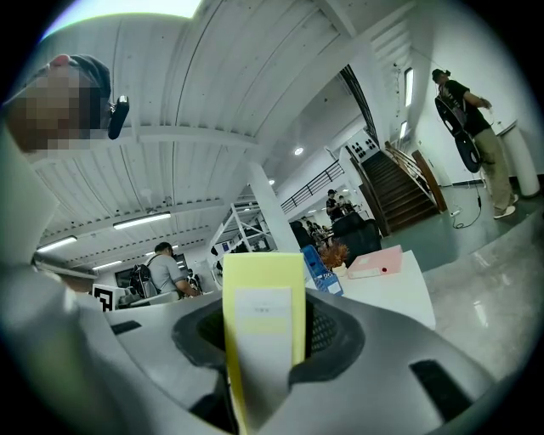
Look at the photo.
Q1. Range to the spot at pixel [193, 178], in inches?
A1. Roughly 83.0 inches.

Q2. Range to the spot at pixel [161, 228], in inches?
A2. Roughly 120.5 inches.

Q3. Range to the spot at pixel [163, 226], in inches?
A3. Roughly 117.6 inches.

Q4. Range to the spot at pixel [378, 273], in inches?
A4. Roughly 21.5 inches.

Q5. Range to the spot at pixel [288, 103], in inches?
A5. Roughly 52.7 inches.

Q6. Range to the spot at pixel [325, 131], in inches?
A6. Roughly 223.6 inches.

